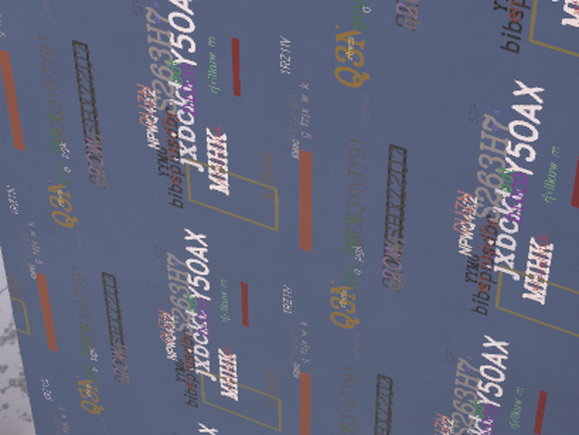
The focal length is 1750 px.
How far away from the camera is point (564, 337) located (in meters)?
0.309

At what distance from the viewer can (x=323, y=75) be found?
292mm

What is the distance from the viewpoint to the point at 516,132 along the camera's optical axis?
0.281 meters

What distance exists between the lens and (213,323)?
1.163ft

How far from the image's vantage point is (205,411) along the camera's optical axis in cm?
37.8

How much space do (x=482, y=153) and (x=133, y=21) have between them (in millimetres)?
65

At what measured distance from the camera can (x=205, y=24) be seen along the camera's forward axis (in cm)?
29.7

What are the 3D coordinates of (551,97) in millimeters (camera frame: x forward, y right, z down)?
(273, 41, -19)

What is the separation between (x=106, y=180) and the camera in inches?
13.32

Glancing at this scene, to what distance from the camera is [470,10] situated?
0.880 ft

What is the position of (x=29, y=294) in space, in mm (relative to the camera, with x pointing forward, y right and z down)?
(378, -56, 17)

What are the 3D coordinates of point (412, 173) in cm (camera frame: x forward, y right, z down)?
(29.8, 2.1, -0.7)

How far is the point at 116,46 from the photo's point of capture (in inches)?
12.23

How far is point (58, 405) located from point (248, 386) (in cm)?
6.1
